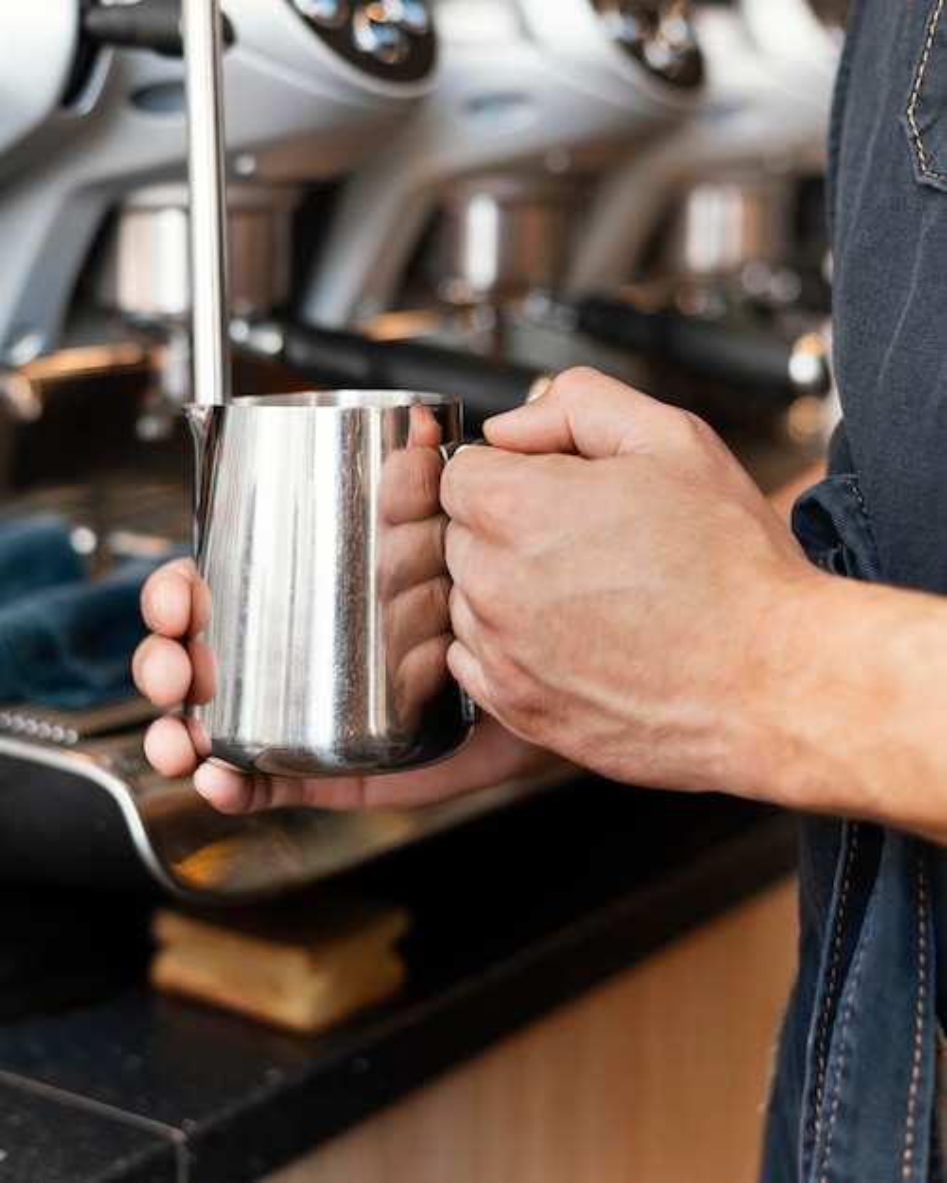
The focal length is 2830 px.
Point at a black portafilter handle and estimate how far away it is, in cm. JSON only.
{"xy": [390, 363], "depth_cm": 113.0}
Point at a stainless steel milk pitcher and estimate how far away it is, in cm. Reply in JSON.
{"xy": [322, 584], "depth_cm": 77.3}
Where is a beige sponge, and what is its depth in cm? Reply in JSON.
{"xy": [284, 957], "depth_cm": 102.1}
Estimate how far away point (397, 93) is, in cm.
112.3
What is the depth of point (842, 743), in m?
0.728
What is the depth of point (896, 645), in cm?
72.3
